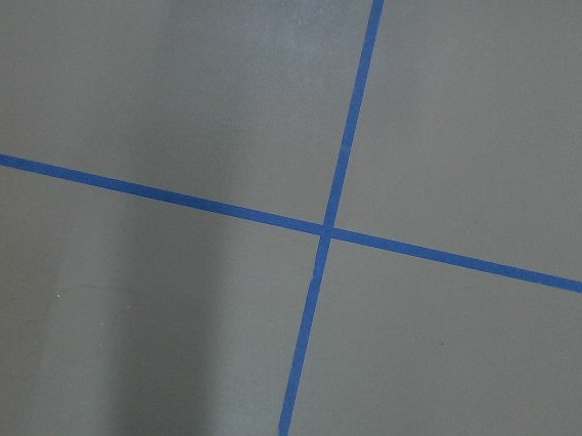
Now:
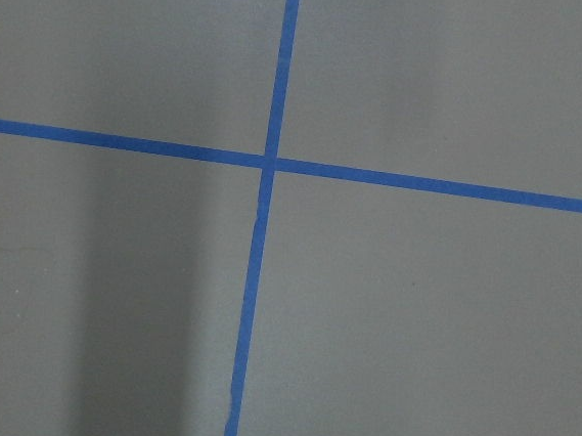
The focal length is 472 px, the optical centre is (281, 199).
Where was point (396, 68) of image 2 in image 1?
[437, 161]
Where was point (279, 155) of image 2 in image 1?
[336, 225]
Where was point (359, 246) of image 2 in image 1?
[397, 308]
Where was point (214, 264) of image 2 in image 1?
[273, 314]
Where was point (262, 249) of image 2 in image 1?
[314, 304]
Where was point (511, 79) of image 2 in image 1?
[532, 177]
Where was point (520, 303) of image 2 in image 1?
[531, 368]
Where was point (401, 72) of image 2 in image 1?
[441, 164]
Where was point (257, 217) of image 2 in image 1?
[312, 276]
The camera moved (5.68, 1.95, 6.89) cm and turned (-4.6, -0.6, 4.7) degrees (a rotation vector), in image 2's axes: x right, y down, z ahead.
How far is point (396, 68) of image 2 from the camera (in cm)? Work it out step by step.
Same point in image 1: (437, 161)
Lens distortion: small
Corrected for the turn = (437, 161) rotated by (4.6, 0.6, -4.7) degrees = (439, 109)
Shift in x = 439 - 396 = 43 px
Pixels from centre = 439 - 281 = 158 px
Depth = (focal length * move right - pixels from centre * move ahead) / shift = (472 * 5.68 - 158 * 6.89) / 43 = (2680.96 - 1088.62) / 43 = 1592.34 / 43 = 37.0 cm
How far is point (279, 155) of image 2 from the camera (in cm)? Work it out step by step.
Same point in image 1: (336, 225)
Lens distortion: small
Corrected for the turn = (336, 225) rotated by (4.6, 0.6, -4.7) degrees = (341, 182)
Shift in x = 341 - 279 = 62 px
Pixels from centre = 341 - 281 = 60 px
Depth = (focal length * move right - pixels from centre * move ahead) / shift = (472 * 5.68 - 60 * 6.89) / 62 = (2680.96 - 413.4) / 62 = 2267.56 / 62 = 36.6 cm
